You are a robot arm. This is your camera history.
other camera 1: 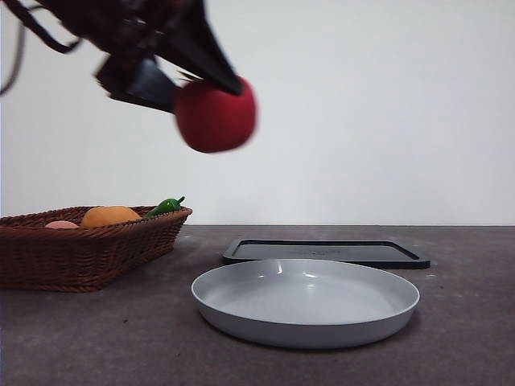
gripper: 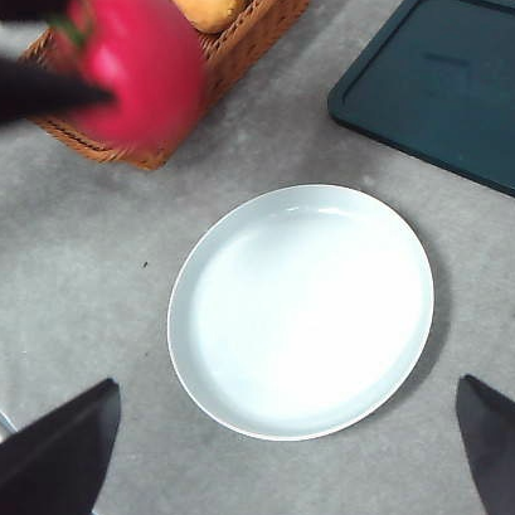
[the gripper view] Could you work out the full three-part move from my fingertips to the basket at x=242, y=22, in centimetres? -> Left: 3.8 centimeters, up: 8.4 centimeters, forward: 40.1 centimeters.
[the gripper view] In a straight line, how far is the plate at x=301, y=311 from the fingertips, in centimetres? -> 27.0 centimeters.
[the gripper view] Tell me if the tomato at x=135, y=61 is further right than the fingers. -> No.
